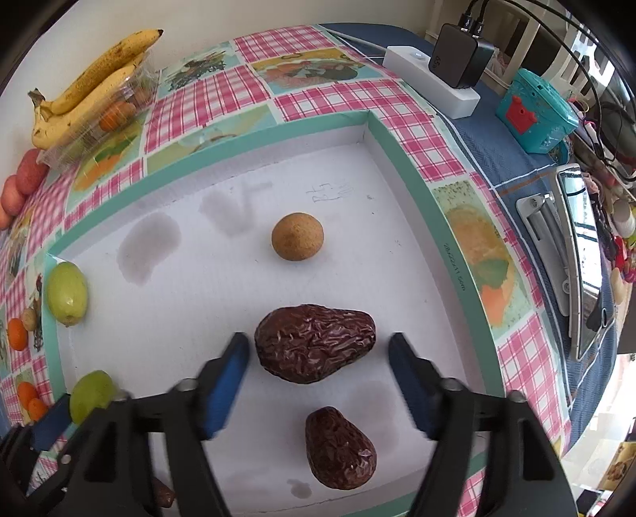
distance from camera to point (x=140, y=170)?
Around 0.151 m
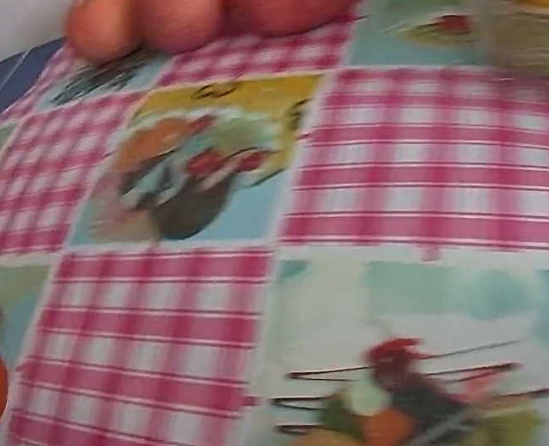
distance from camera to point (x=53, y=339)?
Around 0.222 m
